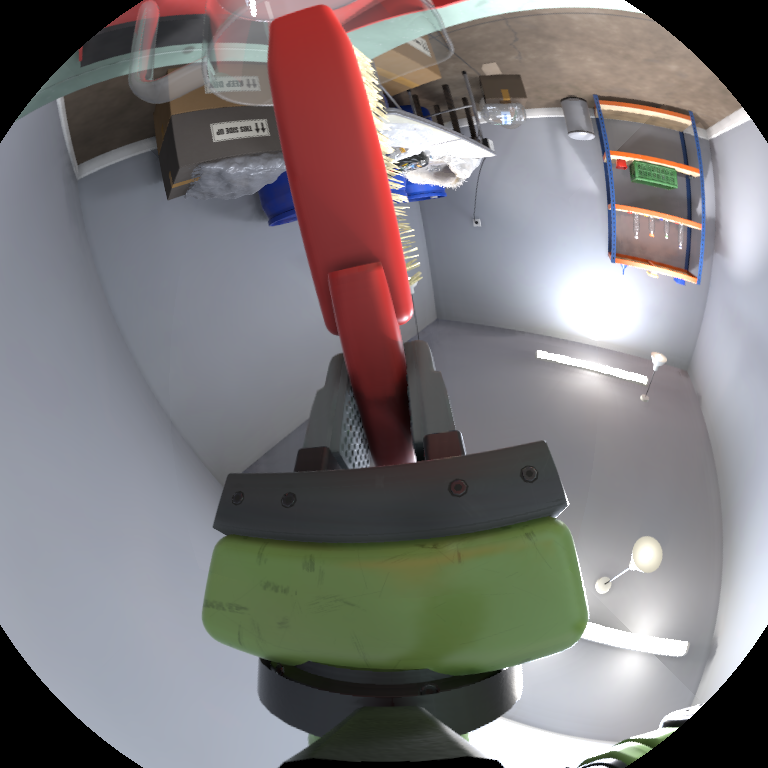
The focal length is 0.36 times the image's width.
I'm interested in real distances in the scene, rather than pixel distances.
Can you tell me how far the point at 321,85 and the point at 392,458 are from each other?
155 mm

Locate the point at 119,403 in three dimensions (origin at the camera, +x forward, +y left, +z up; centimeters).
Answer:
(48.4, 70.5, -5.2)

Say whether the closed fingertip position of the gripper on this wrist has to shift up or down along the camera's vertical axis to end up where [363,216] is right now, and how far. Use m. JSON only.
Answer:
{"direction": "up", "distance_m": 0.053}

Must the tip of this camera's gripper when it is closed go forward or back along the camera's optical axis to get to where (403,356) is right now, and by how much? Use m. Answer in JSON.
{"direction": "back", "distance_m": 0.029}

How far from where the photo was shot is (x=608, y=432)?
1.469 metres

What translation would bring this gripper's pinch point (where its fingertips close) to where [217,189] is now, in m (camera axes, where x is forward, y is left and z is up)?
(0.741, 0.772, 0.898)

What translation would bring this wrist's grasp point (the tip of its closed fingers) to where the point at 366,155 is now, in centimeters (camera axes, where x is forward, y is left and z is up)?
(-6.2, 0.7, 7.4)

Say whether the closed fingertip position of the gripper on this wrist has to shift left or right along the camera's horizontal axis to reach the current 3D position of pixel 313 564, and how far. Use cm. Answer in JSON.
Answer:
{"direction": "left", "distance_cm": 1.7}

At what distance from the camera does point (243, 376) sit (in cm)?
177.6

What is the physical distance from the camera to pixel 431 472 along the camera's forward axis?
63 mm

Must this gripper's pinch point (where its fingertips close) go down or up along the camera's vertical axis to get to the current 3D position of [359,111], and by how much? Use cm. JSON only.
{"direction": "up", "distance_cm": 9.1}

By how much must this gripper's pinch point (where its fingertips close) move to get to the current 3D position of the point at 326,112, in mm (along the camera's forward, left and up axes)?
(-72, 21, 91)

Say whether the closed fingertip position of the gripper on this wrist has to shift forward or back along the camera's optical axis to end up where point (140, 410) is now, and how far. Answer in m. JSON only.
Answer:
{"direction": "forward", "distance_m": 0.566}

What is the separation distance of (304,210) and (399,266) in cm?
4.0

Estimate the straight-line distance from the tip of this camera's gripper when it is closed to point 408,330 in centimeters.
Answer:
312.7

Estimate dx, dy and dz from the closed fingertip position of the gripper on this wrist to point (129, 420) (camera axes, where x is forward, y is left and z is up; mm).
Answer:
(372, 685, -101)

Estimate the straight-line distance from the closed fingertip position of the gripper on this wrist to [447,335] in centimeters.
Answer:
315.2

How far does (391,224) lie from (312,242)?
0.028 m

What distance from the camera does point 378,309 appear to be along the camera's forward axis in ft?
0.296

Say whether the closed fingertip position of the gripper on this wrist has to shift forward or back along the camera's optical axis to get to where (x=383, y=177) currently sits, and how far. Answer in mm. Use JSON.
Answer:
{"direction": "back", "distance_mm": 56}
